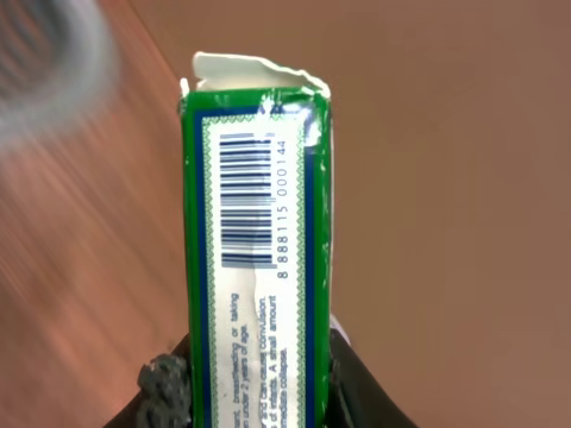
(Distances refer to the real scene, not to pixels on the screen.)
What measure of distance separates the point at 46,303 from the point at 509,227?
1.778 feet

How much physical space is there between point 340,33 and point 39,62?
382 millimetres

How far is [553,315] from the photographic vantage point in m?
0.508

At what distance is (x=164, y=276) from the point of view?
1.701 feet

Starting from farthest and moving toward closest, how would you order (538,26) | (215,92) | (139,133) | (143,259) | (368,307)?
(368,307), (139,133), (143,259), (538,26), (215,92)

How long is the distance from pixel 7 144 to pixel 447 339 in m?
0.668

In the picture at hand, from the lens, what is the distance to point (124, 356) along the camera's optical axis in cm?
45.1

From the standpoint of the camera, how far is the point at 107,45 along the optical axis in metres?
0.556

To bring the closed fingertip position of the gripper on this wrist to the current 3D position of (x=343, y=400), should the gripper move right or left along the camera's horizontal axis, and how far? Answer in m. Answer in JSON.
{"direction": "right", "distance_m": 0.017}

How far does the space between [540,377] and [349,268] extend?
12.17 inches

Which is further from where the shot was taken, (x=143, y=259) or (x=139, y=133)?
(x=139, y=133)

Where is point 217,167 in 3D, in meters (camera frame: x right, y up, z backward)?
(-0.013, 0.009, -0.074)

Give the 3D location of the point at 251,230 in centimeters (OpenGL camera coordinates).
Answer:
(-0.7, -0.3, -7.4)

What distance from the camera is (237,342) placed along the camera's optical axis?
0.076 m

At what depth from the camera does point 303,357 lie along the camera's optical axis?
0.076 m

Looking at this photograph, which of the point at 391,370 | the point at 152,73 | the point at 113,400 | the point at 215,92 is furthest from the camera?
the point at 391,370

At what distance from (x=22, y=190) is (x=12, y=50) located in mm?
184

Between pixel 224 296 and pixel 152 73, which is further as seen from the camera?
pixel 152 73

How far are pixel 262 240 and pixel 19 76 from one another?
0.529m

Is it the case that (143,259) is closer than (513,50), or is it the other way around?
(513,50)

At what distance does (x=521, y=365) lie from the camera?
574mm

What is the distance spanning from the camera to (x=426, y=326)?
0.627 m

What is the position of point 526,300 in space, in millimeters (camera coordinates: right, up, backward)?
(313, -112, -516)

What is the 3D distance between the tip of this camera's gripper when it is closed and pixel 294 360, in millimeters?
21

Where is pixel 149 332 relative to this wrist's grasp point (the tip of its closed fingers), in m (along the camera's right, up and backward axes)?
(-0.167, -0.117, -0.386)

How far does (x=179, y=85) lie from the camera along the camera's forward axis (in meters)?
0.629

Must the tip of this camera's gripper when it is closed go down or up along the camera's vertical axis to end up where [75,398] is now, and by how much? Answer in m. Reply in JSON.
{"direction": "down", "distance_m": 0.167}
